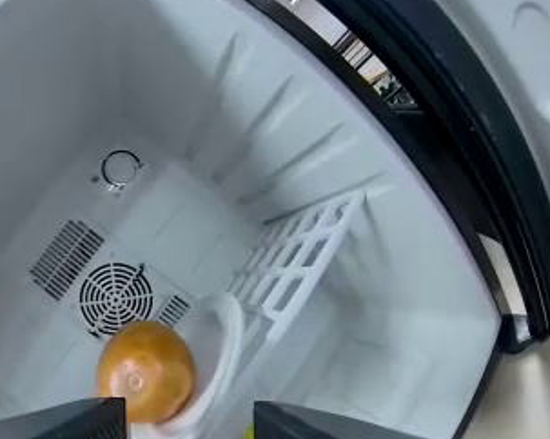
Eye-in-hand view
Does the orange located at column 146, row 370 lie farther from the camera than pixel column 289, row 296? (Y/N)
N
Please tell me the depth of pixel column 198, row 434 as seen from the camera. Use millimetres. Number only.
121
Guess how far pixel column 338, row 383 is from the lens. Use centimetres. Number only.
28.3
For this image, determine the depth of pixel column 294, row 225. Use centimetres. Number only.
26.2
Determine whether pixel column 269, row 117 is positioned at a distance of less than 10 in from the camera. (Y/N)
Y
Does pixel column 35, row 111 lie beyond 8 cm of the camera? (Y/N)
Y
